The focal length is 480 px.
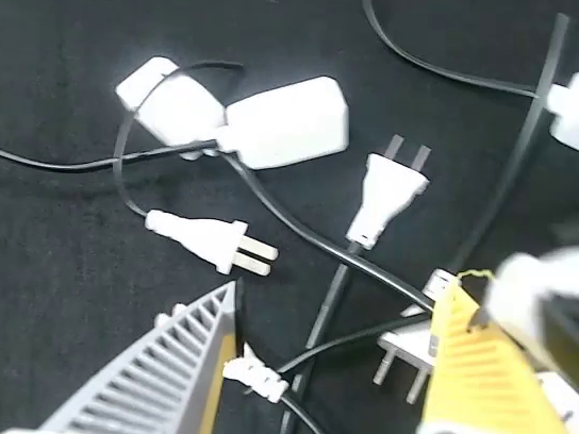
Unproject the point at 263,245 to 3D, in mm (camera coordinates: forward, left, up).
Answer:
(196, 11, -11)

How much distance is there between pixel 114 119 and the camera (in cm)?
24.8

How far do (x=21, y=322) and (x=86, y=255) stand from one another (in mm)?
38

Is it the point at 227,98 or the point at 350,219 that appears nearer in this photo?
the point at 350,219

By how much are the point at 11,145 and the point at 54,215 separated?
5.2 centimetres

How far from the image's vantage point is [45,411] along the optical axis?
18.8 cm

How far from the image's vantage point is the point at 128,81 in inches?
9.30

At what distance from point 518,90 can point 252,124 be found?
0.429 ft

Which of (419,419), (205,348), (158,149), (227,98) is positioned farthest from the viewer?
(227,98)

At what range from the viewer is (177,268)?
21.1 cm

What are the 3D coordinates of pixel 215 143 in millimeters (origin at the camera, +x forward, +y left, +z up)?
(221, 34, 34)

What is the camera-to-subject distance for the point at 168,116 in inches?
8.86

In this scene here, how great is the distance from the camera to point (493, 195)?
218 mm

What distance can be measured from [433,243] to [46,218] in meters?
0.177

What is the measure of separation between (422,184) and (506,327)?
0.122 meters

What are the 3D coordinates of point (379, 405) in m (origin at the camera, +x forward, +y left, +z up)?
(0.183, -0.033, -0.070)

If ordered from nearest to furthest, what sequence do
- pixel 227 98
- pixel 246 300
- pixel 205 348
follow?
pixel 205 348 < pixel 246 300 < pixel 227 98

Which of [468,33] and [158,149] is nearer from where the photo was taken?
[158,149]

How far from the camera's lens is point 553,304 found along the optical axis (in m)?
0.082

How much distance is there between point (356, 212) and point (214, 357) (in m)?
0.130

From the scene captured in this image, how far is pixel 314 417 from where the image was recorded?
0.183 metres

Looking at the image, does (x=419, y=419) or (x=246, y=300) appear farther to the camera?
(x=246, y=300)

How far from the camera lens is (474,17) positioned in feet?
0.864
